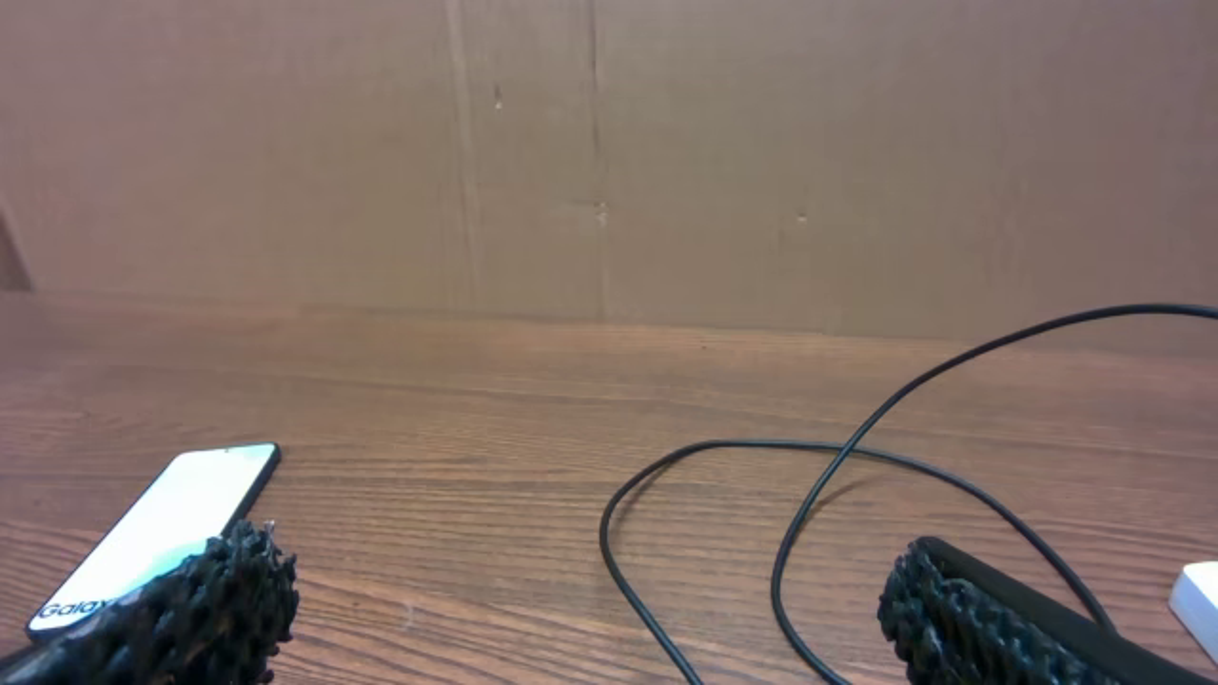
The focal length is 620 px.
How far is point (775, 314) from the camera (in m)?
0.61
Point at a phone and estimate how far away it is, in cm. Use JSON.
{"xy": [200, 495], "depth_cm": 40.4}
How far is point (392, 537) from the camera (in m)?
0.37
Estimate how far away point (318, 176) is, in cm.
67.8
